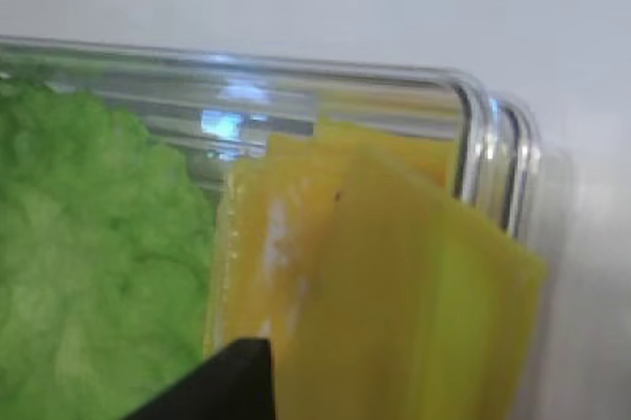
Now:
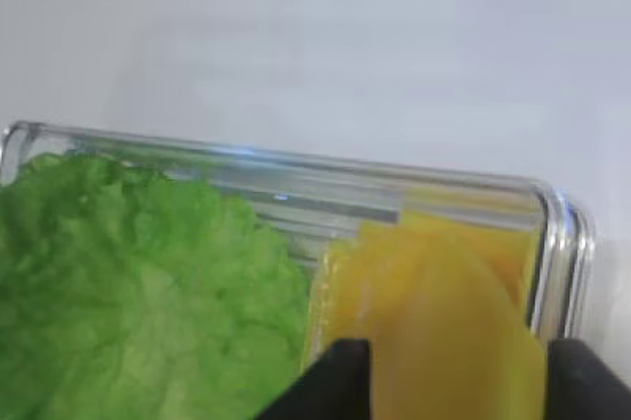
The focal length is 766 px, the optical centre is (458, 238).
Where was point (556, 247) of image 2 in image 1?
[484, 155]
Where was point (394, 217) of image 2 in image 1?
[308, 129]
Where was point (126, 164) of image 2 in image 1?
[0, 74]
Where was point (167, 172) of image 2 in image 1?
[49, 82]
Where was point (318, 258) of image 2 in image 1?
[224, 180]
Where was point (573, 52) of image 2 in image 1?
out of view
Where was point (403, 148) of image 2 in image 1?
[327, 49]
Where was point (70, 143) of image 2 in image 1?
out of view
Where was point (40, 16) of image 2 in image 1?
out of view
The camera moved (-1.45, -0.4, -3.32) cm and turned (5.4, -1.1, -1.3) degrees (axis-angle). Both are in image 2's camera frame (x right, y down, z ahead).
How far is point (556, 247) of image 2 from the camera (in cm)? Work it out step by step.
In image 1: (484, 155)
Lens distortion: small
With the camera's turn undone = (484, 155) rotated by (-5.4, 1.1, 1.3) degrees = (500, 228)
Shift in x = 500 - 556 = -56 px
Pixels from centre = 500 - 458 = 42 px
Depth = (focal length * move right - pixels from centre * move ahead) / shift = (766 * (-1.45) - 42 * (-3.32)) / (-56) = (-1110.7 - (-139.44)) / (-56) = -971.26 / (-56) = 17.3 cm
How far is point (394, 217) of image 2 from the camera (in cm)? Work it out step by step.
In image 1: (308, 129)
Lens distortion: small
With the camera's turn undone = (308, 129) rotated by (-5.4, 1.1, 1.3) degrees = (326, 199)
Shift in x = 326 - 394 = -68 px
Pixels from centre = 326 - 458 = -132 px
Depth = (focal length * move right - pixels from centre * move ahead) / shift = (766 * (-1.45) - (-132) * (-3.32)) / (-68) = (-1110.7 - 438.24) / (-68) = -1548.94 / (-68) = 22.8 cm
